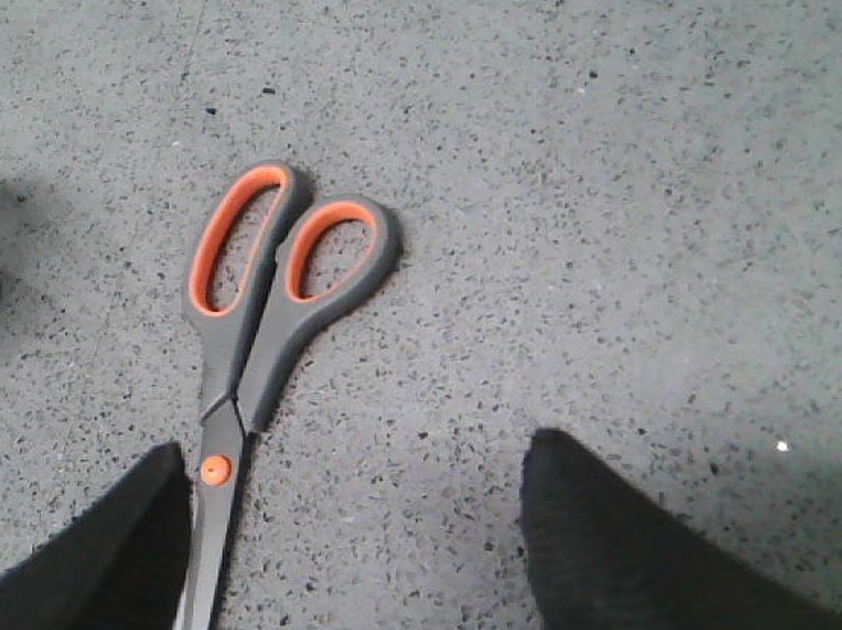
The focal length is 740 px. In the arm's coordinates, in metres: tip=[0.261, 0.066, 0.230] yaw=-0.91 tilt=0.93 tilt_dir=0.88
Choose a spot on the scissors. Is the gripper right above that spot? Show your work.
Scissors: at (256, 353)
Spot straight below the gripper: (483, 599)
Error right in the picture ~ -0.067 m
Error up in the picture ~ 0.082 m
Picture right, in the arm's axes = (cos(yaw), sin(yaw)) = (cos(-0.91), sin(-0.91)) = (0.614, -0.790)
Picture up, in the arm's axes = (-sin(yaw), cos(yaw)) = (0.790, 0.614)
Move = error right * picture right + error up * picture up = -0.067 * (0.614, -0.790) + 0.082 * (0.790, 0.614) = (0.024, 0.103) m
Target = tip + move = (0.261, 0.066) + (0.024, 0.103) = (0.285, 0.169) m
Distance to move = sqrt(0.024**2 + 0.103**2) = 0.106 m
Lined up (within 0.02 m)? 0.106 >= 0.02, so no
